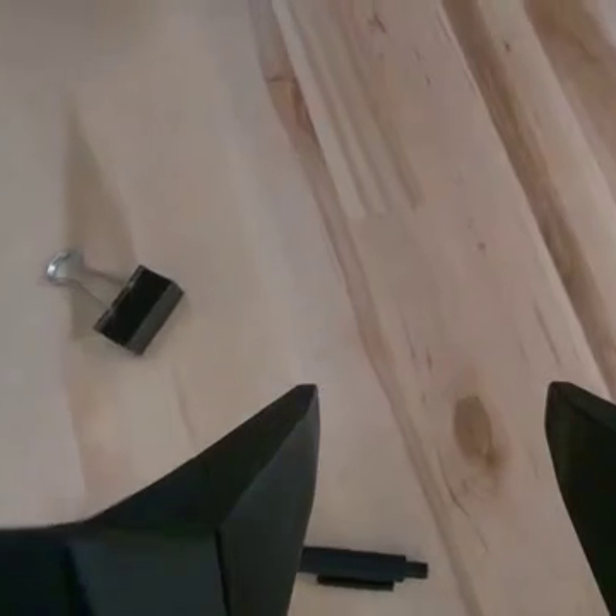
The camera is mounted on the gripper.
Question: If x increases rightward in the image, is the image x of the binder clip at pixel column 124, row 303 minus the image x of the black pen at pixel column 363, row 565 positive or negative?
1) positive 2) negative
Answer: 2)

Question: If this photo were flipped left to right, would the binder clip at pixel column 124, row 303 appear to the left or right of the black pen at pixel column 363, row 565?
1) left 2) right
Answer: 2)

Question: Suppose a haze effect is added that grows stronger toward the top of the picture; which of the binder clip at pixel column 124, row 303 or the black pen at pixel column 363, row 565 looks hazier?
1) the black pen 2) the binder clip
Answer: 2)

